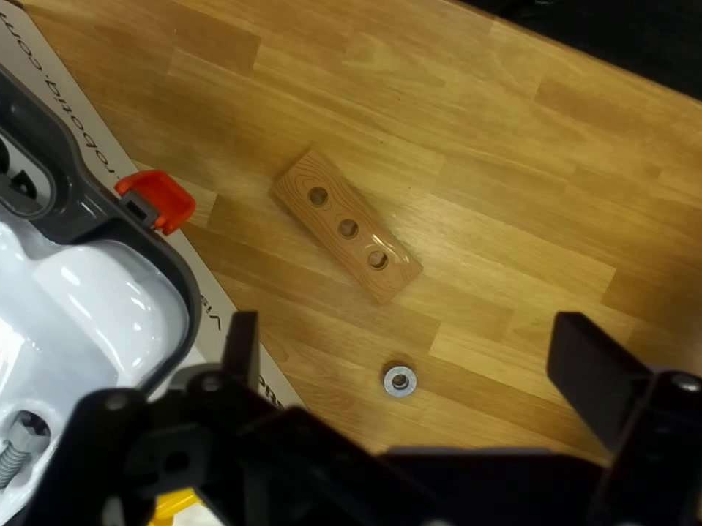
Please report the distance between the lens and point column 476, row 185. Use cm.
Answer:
38.0 cm
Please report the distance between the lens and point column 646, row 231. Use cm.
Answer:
39.2 cm
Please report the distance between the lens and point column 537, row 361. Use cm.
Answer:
40.6 cm
